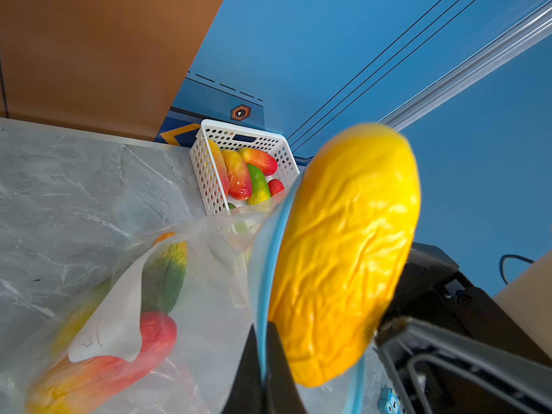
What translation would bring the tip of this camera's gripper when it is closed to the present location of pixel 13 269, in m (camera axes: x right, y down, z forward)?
(-0.299, 0.019, 0.158)

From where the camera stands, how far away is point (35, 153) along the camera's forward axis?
0.308 metres

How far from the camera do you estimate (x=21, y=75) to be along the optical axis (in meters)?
0.277

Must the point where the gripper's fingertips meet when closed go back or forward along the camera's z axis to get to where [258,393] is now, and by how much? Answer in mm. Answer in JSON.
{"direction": "back", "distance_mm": 34}

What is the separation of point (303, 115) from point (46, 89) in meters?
0.469

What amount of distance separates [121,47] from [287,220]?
34.8 centimetres

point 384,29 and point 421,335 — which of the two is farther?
point 384,29

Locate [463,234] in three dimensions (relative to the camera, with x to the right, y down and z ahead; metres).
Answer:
(0.473, 0.065, 0.613)

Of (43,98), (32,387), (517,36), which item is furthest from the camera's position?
(517,36)

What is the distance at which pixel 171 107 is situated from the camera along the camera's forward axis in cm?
40.7

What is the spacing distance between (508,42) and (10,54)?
0.889 meters

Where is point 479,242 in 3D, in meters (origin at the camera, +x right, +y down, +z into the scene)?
(0.494, 0.080, 0.592)

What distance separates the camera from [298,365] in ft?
0.316

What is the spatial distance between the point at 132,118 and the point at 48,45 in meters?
0.144

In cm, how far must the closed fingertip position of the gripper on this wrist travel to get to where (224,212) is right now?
33.4

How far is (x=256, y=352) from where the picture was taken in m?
0.075

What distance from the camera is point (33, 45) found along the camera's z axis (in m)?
0.253

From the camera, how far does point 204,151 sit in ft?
1.486

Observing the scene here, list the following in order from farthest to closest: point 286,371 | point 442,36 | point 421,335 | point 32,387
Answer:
point 442,36, point 32,387, point 421,335, point 286,371

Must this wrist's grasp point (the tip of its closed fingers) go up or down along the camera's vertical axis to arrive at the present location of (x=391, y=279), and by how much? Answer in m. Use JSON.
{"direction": "up", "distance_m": 0.021}

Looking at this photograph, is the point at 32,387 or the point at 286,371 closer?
the point at 286,371

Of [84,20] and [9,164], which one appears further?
[9,164]

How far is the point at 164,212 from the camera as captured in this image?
403 millimetres

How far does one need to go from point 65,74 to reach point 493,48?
2.732 ft

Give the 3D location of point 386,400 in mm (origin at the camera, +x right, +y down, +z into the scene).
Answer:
(265, 435, 579)

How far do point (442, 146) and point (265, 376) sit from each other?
0.756 meters

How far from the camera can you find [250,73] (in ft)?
1.316
